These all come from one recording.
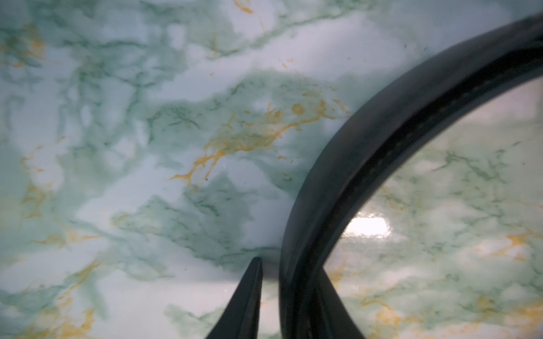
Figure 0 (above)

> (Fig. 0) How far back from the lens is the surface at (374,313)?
Its depth is about 10.3 cm.
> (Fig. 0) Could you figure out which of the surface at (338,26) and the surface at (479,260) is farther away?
the surface at (479,260)
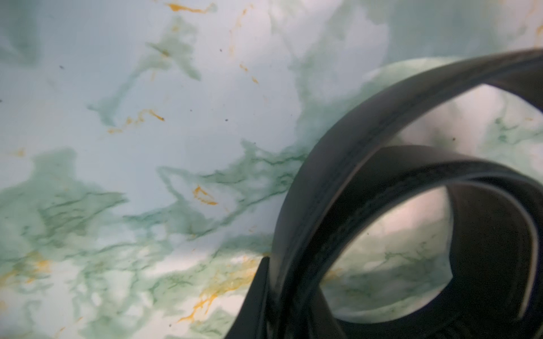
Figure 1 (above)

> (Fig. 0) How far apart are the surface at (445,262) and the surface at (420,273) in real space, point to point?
Around 1.3 cm.
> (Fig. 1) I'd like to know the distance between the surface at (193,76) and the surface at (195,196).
It comes to 4.9 cm.
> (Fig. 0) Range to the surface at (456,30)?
The surface at (456,30) sits about 7.5 cm away.
